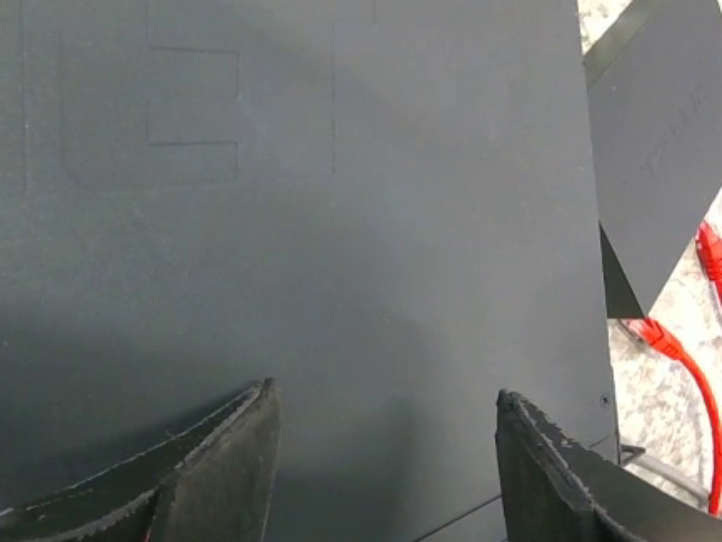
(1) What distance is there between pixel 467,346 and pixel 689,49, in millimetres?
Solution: 218 millimetres
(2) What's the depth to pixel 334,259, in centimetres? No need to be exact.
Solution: 16 centimetres
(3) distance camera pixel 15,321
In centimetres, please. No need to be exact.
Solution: 12 centimetres
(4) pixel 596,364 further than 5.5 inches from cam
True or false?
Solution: true
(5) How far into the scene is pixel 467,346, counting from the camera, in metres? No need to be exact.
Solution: 0.19 metres
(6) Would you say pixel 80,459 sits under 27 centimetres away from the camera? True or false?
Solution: true
